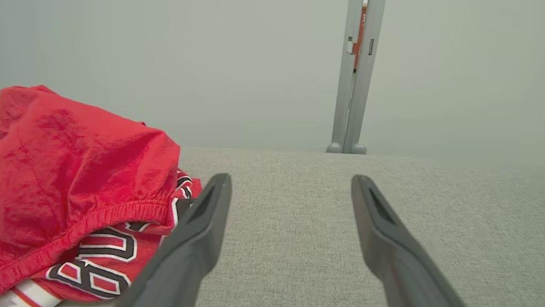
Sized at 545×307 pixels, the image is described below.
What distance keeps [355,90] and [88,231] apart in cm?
64.3

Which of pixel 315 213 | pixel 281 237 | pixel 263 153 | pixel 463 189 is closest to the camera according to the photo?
pixel 281 237

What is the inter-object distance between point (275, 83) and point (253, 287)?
0.554m

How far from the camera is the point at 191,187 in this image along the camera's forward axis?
0.270 meters

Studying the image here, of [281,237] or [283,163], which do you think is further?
[283,163]

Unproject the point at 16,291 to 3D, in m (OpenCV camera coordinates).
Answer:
(-0.188, 0.101, 0.215)

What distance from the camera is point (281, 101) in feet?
2.430

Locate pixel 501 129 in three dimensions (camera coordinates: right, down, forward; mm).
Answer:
(596, -63, 759)

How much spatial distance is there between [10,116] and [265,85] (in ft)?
1.738

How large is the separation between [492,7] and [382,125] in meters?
0.338

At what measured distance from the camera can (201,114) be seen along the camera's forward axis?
756 mm

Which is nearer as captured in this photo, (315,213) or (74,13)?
(315,213)

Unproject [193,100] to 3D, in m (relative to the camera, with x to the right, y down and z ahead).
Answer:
(-0.189, -0.127, 0.740)

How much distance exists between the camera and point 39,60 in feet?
2.275

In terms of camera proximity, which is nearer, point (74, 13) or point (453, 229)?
point (453, 229)

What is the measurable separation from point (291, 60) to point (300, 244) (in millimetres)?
512

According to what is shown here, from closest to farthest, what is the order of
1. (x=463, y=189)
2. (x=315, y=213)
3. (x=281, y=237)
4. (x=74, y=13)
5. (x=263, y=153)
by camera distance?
(x=281, y=237)
(x=315, y=213)
(x=463, y=189)
(x=263, y=153)
(x=74, y=13)

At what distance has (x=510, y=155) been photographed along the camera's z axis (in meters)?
0.789

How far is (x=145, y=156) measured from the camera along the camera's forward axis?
25.9 cm

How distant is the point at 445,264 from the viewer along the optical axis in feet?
0.844

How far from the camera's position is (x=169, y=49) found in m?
0.686

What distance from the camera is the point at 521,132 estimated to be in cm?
76.1

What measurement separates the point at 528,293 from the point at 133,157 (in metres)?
0.350
